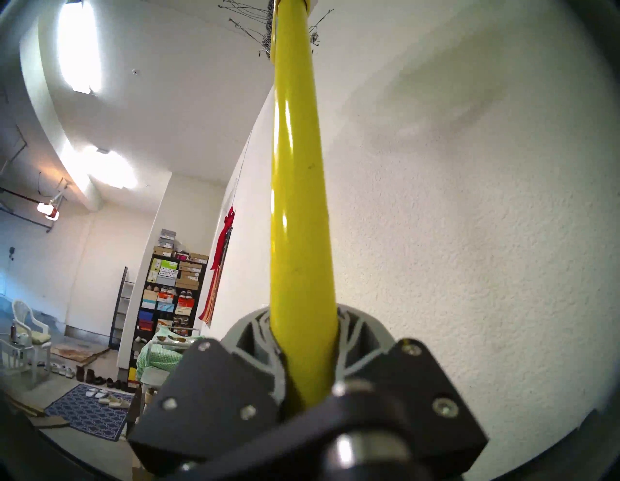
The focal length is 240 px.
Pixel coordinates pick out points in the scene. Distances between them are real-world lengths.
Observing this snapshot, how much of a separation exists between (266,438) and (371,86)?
55.4cm

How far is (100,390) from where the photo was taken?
207.3 centimetres

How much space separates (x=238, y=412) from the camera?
0.05 m

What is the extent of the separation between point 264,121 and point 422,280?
6.172 feet

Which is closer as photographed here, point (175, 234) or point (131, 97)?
point (131, 97)

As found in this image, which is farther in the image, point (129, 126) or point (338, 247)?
point (129, 126)

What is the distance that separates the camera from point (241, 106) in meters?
2.41

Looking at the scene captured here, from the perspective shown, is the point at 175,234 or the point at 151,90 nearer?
the point at 151,90

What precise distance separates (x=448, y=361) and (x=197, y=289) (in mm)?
3432

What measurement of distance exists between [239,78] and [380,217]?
240.7cm

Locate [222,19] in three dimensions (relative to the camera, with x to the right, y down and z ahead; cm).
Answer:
(-65.8, -168.8, 154.0)

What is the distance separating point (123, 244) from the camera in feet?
16.23

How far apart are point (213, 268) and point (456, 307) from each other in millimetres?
1902

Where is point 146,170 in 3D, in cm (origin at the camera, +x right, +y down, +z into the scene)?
(-269.1, -109.1, 367.3)

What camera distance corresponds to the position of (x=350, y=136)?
47.8 centimetres

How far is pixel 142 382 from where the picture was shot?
2.536ft

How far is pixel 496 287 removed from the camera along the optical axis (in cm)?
17.8

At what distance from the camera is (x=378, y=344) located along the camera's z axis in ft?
0.26

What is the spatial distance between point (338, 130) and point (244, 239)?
33.38 inches

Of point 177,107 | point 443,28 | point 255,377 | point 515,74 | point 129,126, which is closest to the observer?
point 255,377

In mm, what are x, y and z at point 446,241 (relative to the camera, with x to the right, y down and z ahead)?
(144, 6, 233)

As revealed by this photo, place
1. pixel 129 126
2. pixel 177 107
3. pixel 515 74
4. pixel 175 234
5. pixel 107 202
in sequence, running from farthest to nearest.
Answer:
pixel 107 202 > pixel 175 234 > pixel 129 126 > pixel 177 107 > pixel 515 74

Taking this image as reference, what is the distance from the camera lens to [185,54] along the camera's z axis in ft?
6.01
